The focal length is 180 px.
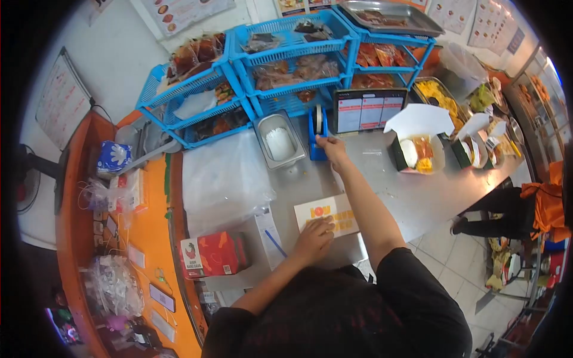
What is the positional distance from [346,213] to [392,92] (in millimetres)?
393

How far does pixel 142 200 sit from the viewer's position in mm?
555

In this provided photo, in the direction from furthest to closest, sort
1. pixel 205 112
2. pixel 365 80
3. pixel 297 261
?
pixel 365 80 > pixel 205 112 > pixel 297 261

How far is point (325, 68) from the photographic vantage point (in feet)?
1.505

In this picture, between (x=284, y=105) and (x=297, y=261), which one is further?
(x=284, y=105)

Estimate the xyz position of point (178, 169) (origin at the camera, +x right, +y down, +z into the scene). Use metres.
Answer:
(-0.483, -0.070, 0.645)

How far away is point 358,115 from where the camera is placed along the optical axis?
52.2cm

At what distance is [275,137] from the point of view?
0.573 metres

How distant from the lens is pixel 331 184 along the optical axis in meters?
0.563

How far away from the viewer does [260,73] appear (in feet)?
1.582

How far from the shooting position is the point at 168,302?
47.8cm

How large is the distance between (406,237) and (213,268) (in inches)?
22.50

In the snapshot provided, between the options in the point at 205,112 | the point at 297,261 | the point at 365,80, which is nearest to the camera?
the point at 297,261

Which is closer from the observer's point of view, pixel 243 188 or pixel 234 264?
pixel 234 264

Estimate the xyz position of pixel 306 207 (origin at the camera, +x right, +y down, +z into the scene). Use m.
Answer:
(0.029, 0.056, 0.481)

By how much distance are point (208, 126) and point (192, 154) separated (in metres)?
0.132

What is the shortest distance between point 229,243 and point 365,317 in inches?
13.75

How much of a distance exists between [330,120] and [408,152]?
0.909ft

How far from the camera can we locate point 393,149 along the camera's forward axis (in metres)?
0.550

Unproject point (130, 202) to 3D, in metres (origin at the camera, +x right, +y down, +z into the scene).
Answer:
(-0.680, 0.066, 0.525)

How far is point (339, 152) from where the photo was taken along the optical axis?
43.7 centimetres

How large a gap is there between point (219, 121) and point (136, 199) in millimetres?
480

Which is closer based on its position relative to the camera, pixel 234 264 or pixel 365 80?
pixel 234 264
